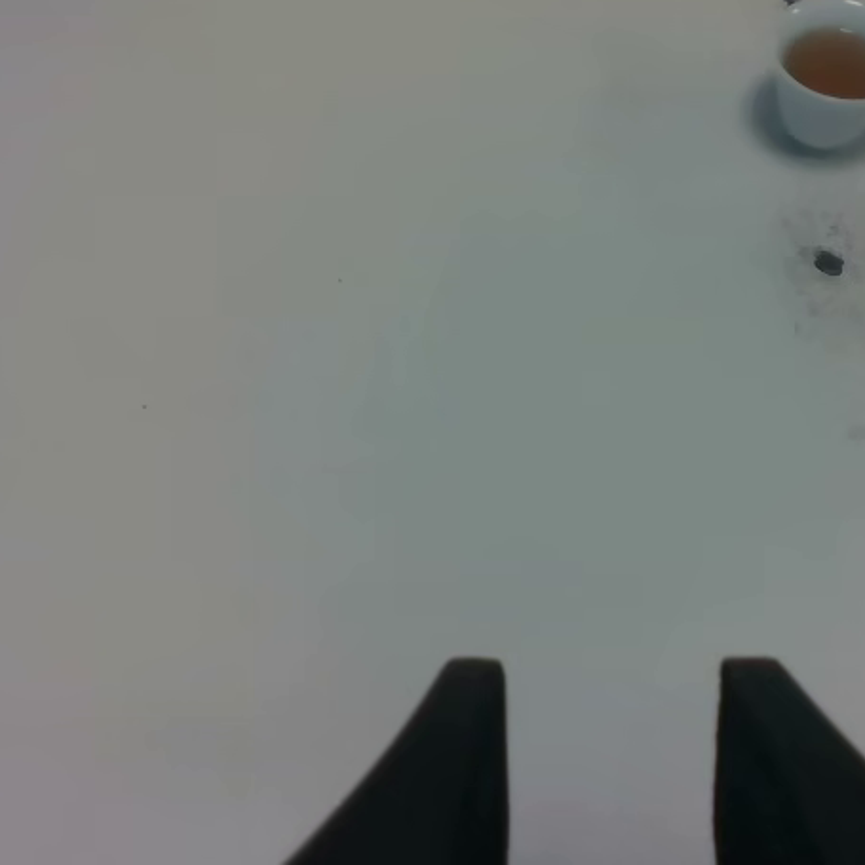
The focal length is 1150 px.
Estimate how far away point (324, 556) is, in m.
0.368
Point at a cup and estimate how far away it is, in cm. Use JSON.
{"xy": [824, 122], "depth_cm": 44.5}
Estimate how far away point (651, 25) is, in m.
0.504
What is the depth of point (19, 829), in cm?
31.9
